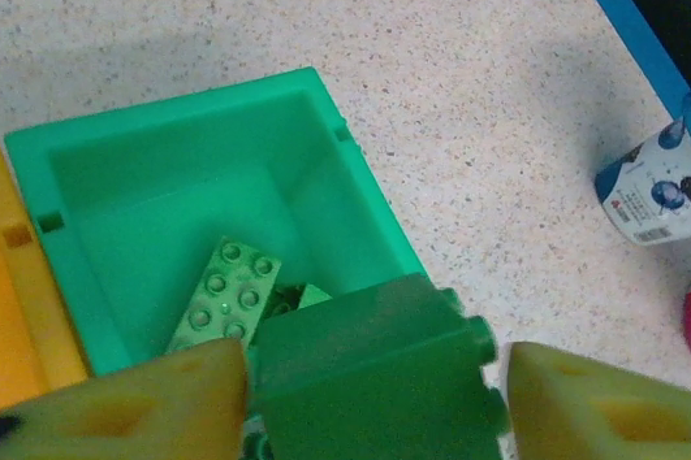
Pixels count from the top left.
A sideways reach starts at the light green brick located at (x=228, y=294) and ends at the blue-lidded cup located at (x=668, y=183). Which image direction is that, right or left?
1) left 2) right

2

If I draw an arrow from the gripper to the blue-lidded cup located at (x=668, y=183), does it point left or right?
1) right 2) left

1

